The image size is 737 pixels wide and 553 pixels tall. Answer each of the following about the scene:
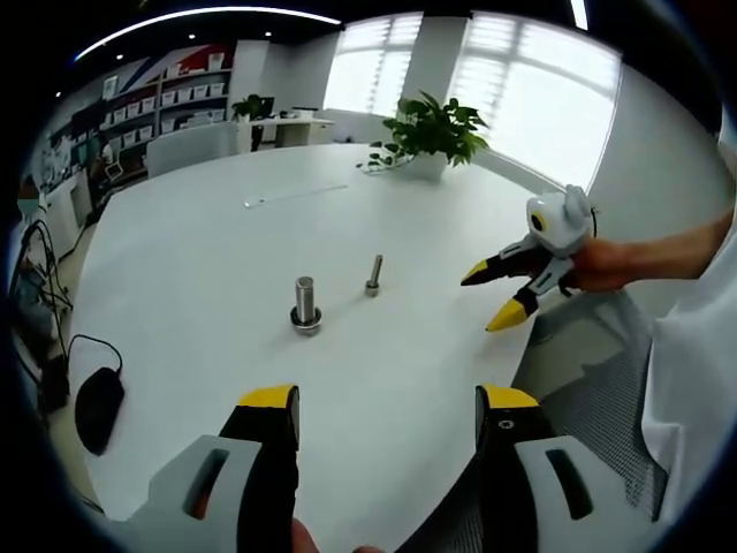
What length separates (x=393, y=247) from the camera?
451 mm

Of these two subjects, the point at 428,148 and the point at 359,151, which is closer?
the point at 428,148

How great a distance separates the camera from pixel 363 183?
71.1 centimetres

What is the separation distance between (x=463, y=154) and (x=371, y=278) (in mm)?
850

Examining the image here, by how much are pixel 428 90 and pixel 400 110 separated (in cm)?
201.1

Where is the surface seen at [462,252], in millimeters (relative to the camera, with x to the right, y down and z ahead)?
(168, -60, 494)

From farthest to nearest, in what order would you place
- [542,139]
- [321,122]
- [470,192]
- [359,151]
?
[321,122]
[542,139]
[359,151]
[470,192]

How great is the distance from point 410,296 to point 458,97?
2.715 metres

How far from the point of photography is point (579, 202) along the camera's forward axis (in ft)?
0.649

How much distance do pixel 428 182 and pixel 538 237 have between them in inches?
28.47

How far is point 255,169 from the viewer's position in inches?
27.01

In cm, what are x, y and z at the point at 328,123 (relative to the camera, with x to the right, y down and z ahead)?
(-73.6, -213.7, 274.9)

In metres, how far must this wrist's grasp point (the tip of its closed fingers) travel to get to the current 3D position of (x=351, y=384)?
0.130

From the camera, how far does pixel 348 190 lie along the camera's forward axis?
641 mm

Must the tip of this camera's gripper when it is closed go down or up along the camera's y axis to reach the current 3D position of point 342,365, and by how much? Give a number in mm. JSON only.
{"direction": "down", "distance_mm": 31}

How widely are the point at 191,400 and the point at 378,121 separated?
352.2 cm

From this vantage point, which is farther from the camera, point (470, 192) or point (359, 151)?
point (359, 151)

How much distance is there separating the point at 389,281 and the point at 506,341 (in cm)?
20.0

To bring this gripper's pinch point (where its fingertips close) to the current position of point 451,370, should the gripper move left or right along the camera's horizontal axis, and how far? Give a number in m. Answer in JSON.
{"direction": "right", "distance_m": 0.078}

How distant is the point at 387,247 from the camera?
44.8 centimetres

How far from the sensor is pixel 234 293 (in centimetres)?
28.4

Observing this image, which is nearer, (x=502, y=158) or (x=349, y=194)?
(x=349, y=194)

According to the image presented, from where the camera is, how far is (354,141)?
3.209m

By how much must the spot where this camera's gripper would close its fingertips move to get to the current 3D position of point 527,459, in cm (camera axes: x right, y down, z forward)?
(3.9, -0.7, -6.8)

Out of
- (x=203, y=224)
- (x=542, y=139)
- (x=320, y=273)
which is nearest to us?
(x=320, y=273)

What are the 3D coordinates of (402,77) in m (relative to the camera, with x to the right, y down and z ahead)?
(0.249, -2.610, 2.309)

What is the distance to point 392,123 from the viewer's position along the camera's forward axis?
2.696ft
